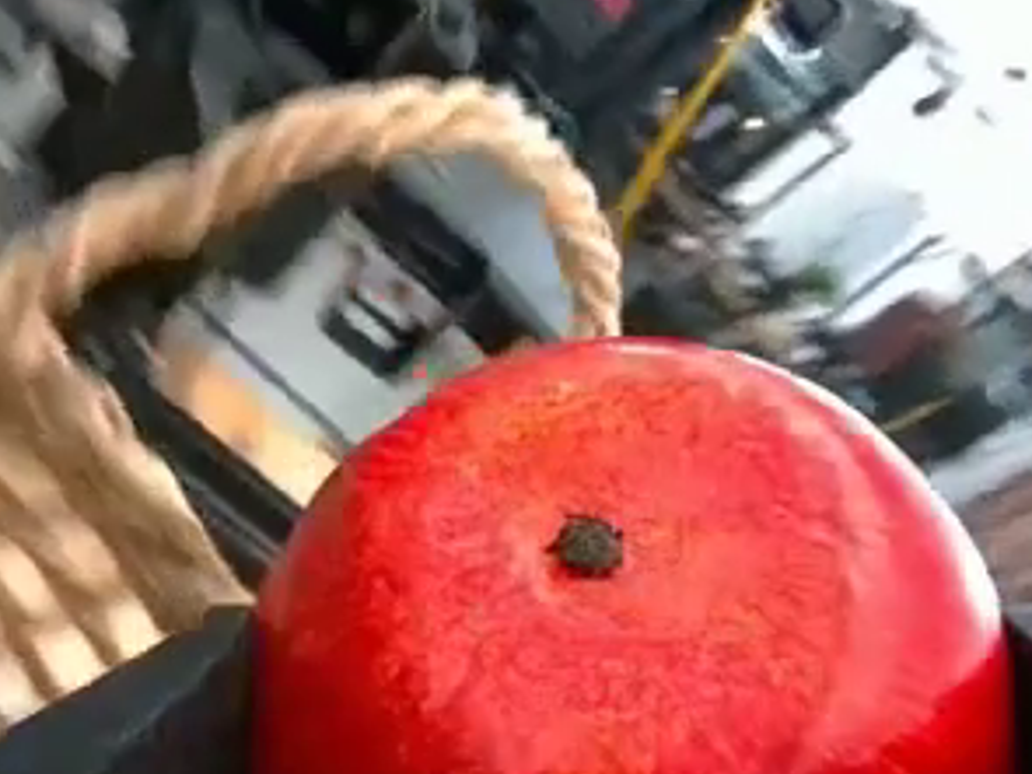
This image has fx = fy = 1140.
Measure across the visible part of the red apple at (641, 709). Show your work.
Real span ≈ 6.3 cm
Opposite edges: (257, 709), (1009, 709)
Span in the image = 1009 - 257 = 752 px
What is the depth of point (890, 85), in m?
4.849
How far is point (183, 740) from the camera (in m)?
0.085
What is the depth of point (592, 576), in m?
0.093
